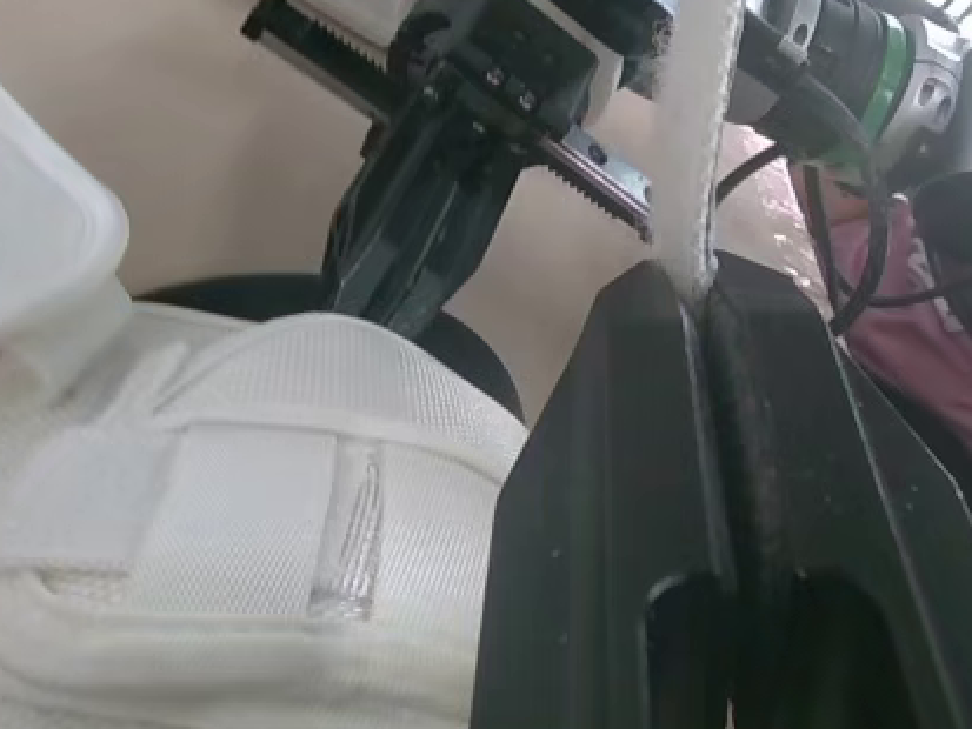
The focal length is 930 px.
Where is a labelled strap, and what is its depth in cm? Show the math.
Pixel: (231, 549)
Edges: (155, 514), (324, 531)
Size in the image = √((324 - 155)² + (531 - 514)²) = 170 px
True size ≈ 2.4 cm
Depth = focal length · true size / size in the image = 930 · 2.4 / 170 = 13.1 cm
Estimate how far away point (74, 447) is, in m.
0.14
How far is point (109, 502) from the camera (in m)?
0.13
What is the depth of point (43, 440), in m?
0.14
